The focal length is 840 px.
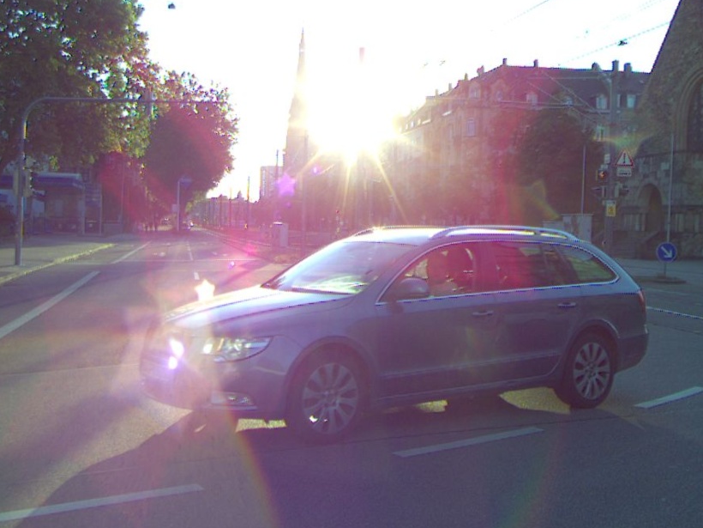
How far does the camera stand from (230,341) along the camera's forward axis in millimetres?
6190

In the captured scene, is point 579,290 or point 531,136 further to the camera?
point 531,136

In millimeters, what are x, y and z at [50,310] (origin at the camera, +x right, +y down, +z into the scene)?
(-5247, 783, 14286)

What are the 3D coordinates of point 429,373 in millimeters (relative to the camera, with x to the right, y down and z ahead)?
(573, 778, 6467)

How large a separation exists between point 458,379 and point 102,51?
2074 inches

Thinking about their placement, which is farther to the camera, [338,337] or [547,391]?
[547,391]

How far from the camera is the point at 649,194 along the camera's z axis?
63.3 metres

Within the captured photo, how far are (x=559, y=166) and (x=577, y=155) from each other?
5.73 ft

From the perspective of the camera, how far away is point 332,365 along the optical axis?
19.6ft

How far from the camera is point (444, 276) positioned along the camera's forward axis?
6604 mm

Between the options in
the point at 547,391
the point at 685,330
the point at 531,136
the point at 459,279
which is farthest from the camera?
the point at 531,136

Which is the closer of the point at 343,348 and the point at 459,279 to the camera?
the point at 343,348

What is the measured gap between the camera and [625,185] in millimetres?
62519

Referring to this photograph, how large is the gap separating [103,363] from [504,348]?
170 inches

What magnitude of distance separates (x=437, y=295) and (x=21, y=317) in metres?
8.76

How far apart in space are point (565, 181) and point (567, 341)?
6966 cm

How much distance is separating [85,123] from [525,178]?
36.0 meters

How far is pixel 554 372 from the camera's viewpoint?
291 inches

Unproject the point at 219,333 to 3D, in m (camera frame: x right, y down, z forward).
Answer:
(-1.00, 0.50, 6.30)

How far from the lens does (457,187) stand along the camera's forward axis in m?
76.7

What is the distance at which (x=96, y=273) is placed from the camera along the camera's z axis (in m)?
22.6

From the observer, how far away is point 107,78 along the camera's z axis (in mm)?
52396

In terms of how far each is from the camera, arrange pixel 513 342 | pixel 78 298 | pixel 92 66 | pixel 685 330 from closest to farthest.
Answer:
pixel 513 342 → pixel 685 330 → pixel 78 298 → pixel 92 66
